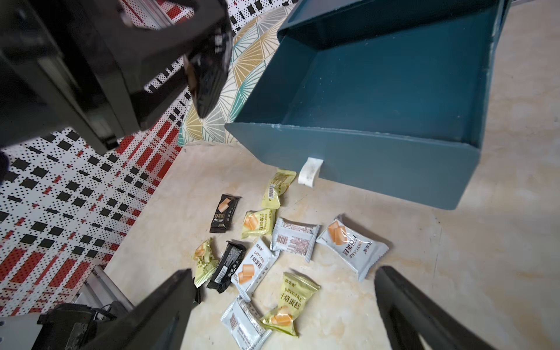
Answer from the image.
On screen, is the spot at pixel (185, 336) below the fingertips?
Yes
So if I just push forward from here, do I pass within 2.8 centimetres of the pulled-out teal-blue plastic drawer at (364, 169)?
No
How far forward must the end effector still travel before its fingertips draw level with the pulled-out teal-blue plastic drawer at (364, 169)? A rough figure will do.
6 centimetres
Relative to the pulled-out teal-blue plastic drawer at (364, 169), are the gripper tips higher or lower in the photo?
Lower
